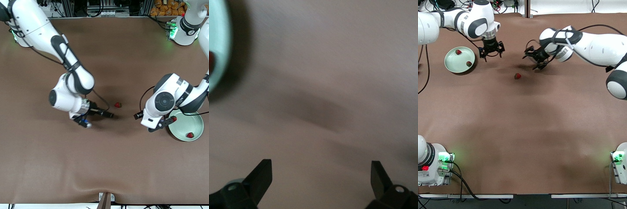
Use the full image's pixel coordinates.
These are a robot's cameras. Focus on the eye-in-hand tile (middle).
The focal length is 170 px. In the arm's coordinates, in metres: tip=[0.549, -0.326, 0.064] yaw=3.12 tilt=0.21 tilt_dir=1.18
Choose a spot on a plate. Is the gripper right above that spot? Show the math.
Plate: at (209, 34)
Where the gripper would land: (328, 137)
Gap right in the image ≈ -0.135 m
Gap up in the image ≈ 0.134 m
Image right, in the arm's axes = (cos(yaw), sin(yaw)) = (cos(3.12), sin(3.12)) = (-1.000, 0.022)
Image up, in the arm's axes = (-sin(yaw), cos(yaw)) = (-0.022, -1.000)
Move = gap right × image right + gap up × image up = -0.135 × (-1.000, 0.022) + 0.134 × (-0.022, -1.000) = (0.132, -0.137) m
Target = tip + move = (0.549, -0.326) + (0.132, -0.137) = (0.681, -0.463) m
Length of the move = √(0.132² + (-0.137)²) = 0.190 m
Lined up (within 0.02 m)? 0.190 ≥ 0.02, so no
